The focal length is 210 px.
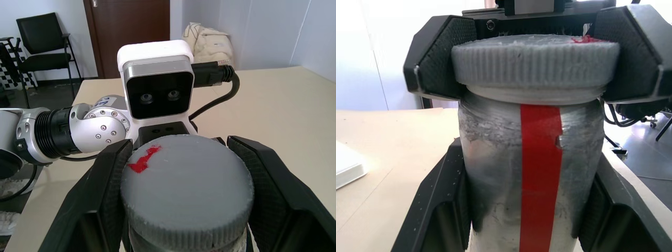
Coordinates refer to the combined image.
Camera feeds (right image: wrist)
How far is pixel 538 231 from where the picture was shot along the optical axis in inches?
2.49

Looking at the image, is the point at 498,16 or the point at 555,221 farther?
the point at 498,16

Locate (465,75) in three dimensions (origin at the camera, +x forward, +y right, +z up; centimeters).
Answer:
(5.7, -1.1, 1.4)

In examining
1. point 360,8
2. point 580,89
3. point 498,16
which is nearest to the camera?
point 580,89

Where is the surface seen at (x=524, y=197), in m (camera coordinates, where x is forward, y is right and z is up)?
(0.058, 0.006, -0.020)

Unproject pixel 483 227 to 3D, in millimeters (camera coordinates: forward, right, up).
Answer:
(69, -7, -34)

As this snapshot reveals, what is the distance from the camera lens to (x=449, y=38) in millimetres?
61

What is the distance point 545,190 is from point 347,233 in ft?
0.94

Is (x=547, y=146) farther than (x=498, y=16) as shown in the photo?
No

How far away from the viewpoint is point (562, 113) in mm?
55

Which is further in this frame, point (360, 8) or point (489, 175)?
point (360, 8)

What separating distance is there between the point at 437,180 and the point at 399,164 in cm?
35.8

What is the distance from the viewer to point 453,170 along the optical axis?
0.07 m

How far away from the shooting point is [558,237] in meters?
0.07

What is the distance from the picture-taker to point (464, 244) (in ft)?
0.22

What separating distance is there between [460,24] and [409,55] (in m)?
0.02

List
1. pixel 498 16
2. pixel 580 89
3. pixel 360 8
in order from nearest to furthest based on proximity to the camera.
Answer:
pixel 580 89, pixel 498 16, pixel 360 8

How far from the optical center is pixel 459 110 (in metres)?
0.07

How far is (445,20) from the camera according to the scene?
61 mm

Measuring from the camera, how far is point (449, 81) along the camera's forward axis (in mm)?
61

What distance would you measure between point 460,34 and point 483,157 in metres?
0.04

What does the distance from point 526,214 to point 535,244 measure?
13 mm
